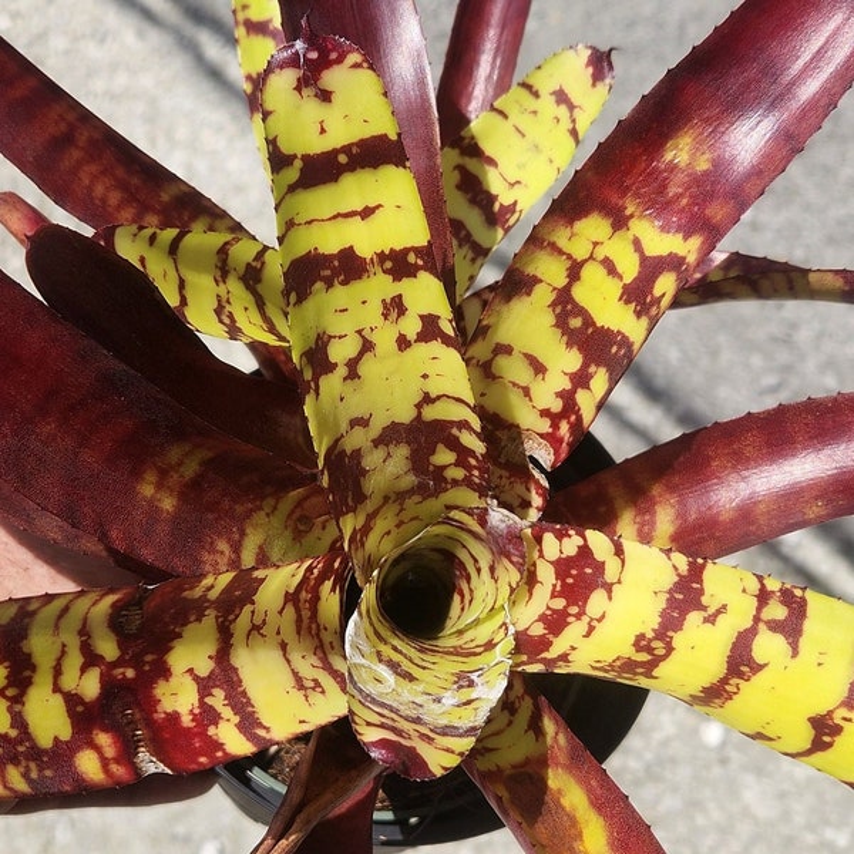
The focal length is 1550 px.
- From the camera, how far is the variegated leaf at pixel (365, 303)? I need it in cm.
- About 39.4 cm
